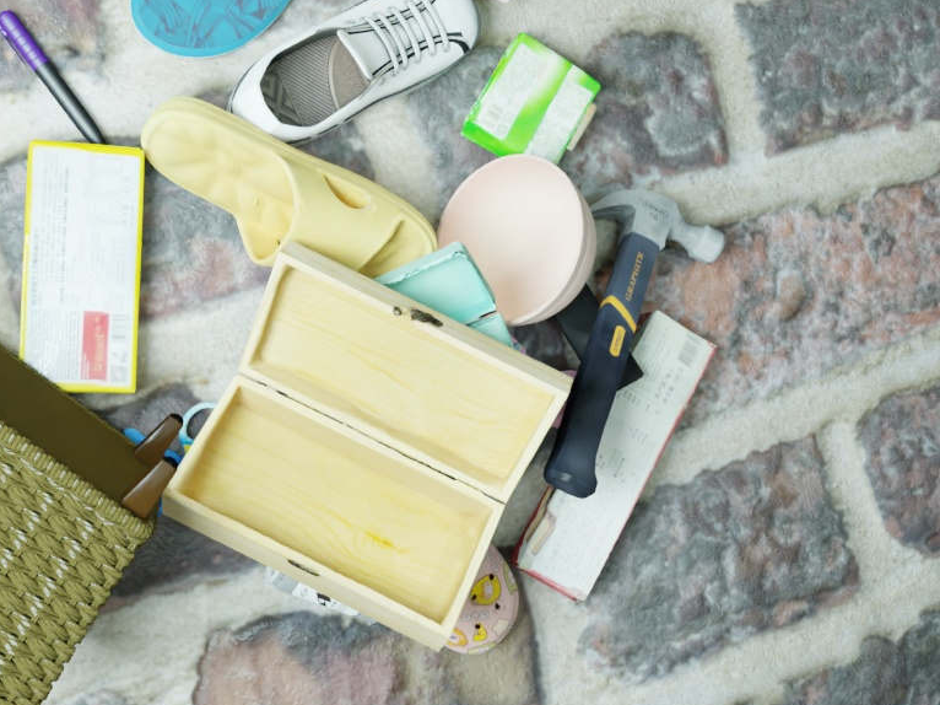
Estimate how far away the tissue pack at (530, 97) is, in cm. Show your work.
Edge pixels: (558, 54), (497, 156)
Actual span: about 11.0 cm
Span in pixels = sqrt((558 - 497)^2 + (156 - 54)^2) = 119 px
Focal length: about 1130 px
Depth = focal length * actual span / span in pixels = 1130 * 11.0 / 119 = 104.5 cm
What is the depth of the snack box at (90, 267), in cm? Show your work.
Edge pixels: (87, 143), (75, 392)
Actual span: about 20.3 cm
Span in pixels = sqrt((87 - 75)^2 + (392 - 143)^2) = 249 px
Depth = focal length * actual span / span in pixels = 1130 * 20.3 / 249 = 92.1 cm
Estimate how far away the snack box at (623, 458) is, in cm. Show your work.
Edge pixels: (682, 327), (544, 584)
Actual span: about 27.2 cm
Span in pixels = sqrt((682 - 544)^2 + (584 - 327)^2) = 292 px
Depth = focal length * actual span / span in pixels = 1130 * 27.2 / 292 = 105.3 cm
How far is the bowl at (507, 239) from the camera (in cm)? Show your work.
Edge pixels: (472, 172), (577, 296)
Actual span: about 14.2 cm
Span in pixels = sqrt((577 - 472)^2 + (296 - 172)^2) = 162 px
Depth = focal length * actual span / span in pixels = 1130 * 14.2 / 162 = 99.0 cm
